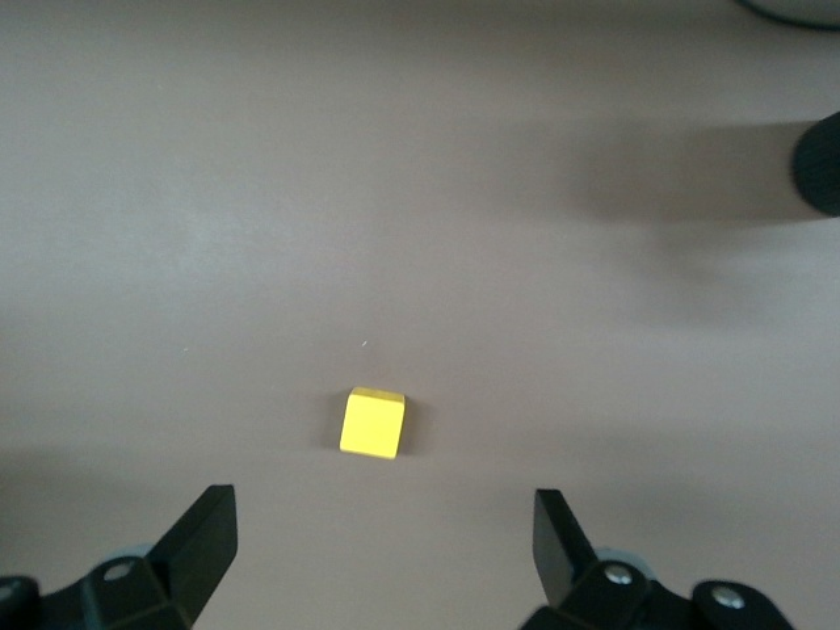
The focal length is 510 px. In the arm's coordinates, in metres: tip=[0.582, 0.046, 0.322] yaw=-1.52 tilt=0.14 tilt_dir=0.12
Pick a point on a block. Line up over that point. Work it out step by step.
Block: pixel (374, 414)
Where the gripper would land: (413, 387)
Gap right in the picture ≈ -0.033 m
Gap up in the picture ≈ -0.016 m
Picture right, in the arm's axes = (cos(yaw), sin(yaw)) = (cos(-1.52), sin(-1.52)) = (0.051, -0.999)
Picture up, in the arm's axes = (-sin(yaw), cos(yaw)) = (0.999, 0.051)
Move = gap right · picture right + gap up · picture up = -0.033 · (0.051, -0.999) + (-0.016) · (0.999, 0.051) = (-0.018, 0.032) m
Target = tip + move = (0.582, 0.046) + (-0.018, 0.032) = (0.564, 0.078) m
Length of the move = √((-0.018)² + 0.032²) = 0.037 m
Lined up already (within 0.02 m)? 0.037 ≥ 0.02, so no
